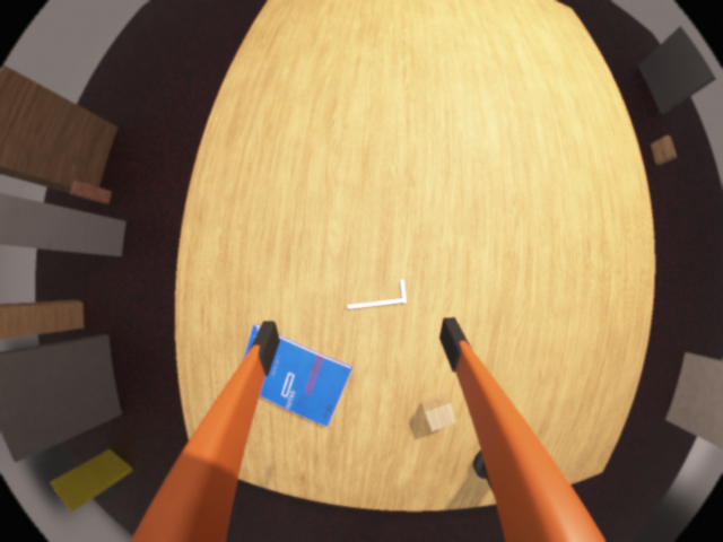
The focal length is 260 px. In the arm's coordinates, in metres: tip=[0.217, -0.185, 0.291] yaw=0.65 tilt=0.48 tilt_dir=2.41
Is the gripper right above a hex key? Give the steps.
Hex key: pixel (383, 302)
Spot straight below the gripper: (377, 291)
Error right in the picture ≈ 0.009 m
Error up in the picture ≈ -0.015 m
Picture right, in the arm's axes = (cos(yaw), sin(yaw)) = (cos(0.65), sin(0.65)) = (0.796, 0.605)
Picture up, in the arm's axes = (-sin(yaw), cos(yaw)) = (-0.605, 0.796)
Move = error right · picture right + error up · picture up = 0.009 · (0.796, 0.605) + (-0.015) · (-0.605, 0.796) = (0.016, -0.006) m
Goal = tip + move = (0.217, -0.185) + (0.016, -0.006) = (0.233, -0.191) m
Distance to move = √(0.016² + (-0.006)²) = 0.017 m
Lined up (within 0.02 m)? 0.017 < 0.02, so yes
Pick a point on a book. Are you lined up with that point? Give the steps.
Book: pixel (304, 379)
Spot straight below the gripper: (377, 291)
Error right in the picture ≈ -0.114 m
Error up in the picture ≈ -0.138 m
Picture right, in the arm's axes = (cos(yaw), sin(yaw)) = (cos(0.65), sin(0.65)) = (0.796, 0.605)
Picture up, in the arm's axes = (-sin(yaw), cos(yaw)) = (-0.605, 0.796)
Move = error right · picture right + error up · picture up = -0.114 · (0.796, 0.605) + (-0.138) · (-0.605, 0.796) = (-0.007, -0.179) m
Goal = tip + move = (0.217, -0.185) + (-0.007, -0.179) = (0.210, -0.364) m
Distance to move = √((-0.007)² + (-0.179)²) = 0.179 m
Lined up (within 0.02 m)? 0.179 ≥ 0.02, so no
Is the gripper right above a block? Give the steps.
Block: pixel (438, 412)
Spot straight below the gripper: (377, 291)
Error right in the picture ≈ 0.091 m
Error up in the picture ≈ -0.180 m
Picture right, in the arm's axes = (cos(yaw), sin(yaw)) = (cos(0.65), sin(0.65)) = (0.796, 0.605)
Picture up, in the arm's axes = (-sin(yaw), cos(yaw)) = (-0.605, 0.796)
Move = error right · picture right + error up · picture up = 0.091 · (0.796, 0.605) + (-0.180) · (-0.605, 0.796) = (0.181, -0.088) m
Goal = tip + move = (0.217, -0.185) + (0.181, -0.088) = (0.398, -0.273) m
Distance to move = √(0.181² + (-0.088)²) = 0.201 m
Lined up (within 0.02 m)? 0.201 ≥ 0.02, so no
